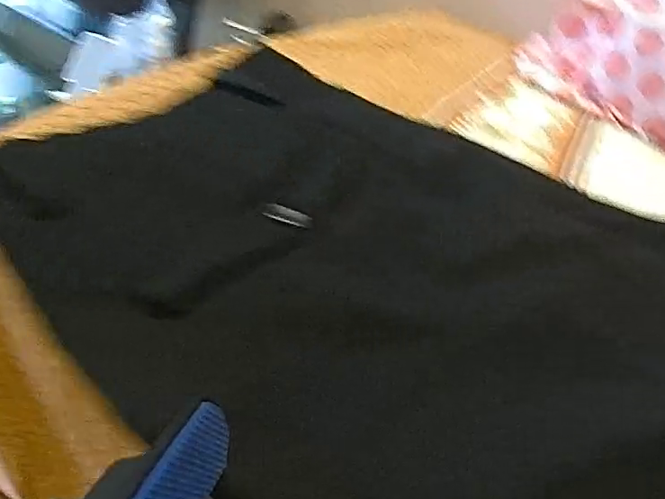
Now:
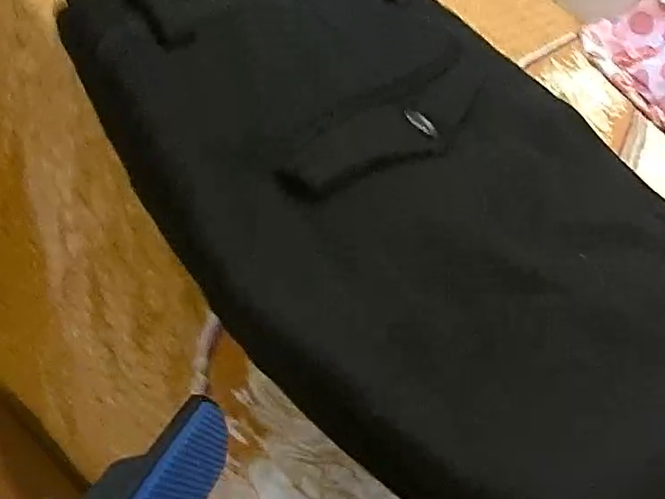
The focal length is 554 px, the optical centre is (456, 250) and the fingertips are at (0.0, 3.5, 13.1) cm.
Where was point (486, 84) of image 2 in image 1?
[364, 152]
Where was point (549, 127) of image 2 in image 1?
[444, 172]
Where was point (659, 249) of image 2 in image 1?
[593, 255]
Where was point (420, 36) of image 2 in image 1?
[291, 130]
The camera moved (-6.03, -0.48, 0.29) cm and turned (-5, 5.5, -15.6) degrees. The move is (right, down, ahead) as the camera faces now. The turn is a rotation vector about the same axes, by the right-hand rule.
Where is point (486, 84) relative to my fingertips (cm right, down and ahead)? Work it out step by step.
Match in image 1: (364, 152)
Lens distortion: small
With the camera's turn undone = (364, 152) rotated by (5, -5.5, 15.6) degrees = (344, 70)
Parallax in x = 344 - 486 = -142 px
Pixels from centre = 344 - 456 = -112 px
Depth = (focal length · move right - pixels from centre · move ahead) / parallax = (554 · (-6.03) - (-112) · 0.29) / (-142) = (-3340.62 - (-32.48)) / (-142) = -3308.14 / (-142) = 23.3 cm
Right of the camera ≈ 1.3 cm
Down from the camera ≈ -7.2 cm
From the fingertips = (right, down, depth) - fingertips = (1.3, -7.2, 23.3) - (0.0, 3.5, 13.1) = (1.3, -10.7, 10.2) cm
Between the fingers? no
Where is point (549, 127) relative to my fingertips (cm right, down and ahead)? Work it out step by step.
Match in image 1: (444, 172)
Lens distortion: small
With the camera's turn undone = (444, 172) rotated by (5, -5.5, 15.6) degrees = (419, 114)
Parallax in x = 419 - 549 = -130 px
Pixels from centre = 419 - 456 = -37 px
Depth = (focal length · move right - pixels from centre · move ahead) / parallax = (554 · (-6.03) - (-37) · 0.29) / (-130) = (-3340.62 - (-10.73)) / (-130) = -3329.89 / (-130) = 25.6 cm
Right of the camera ≈ 4.4 cm
Down from the camera ≈ -5.8 cm
From the fingertips = (right, down, depth) - fingertips = (4.4, -5.8, 25.6) - (0.0, 3.5, 13.1) = (4.4, -9.3, 12.5) cm
Between the fingers? no
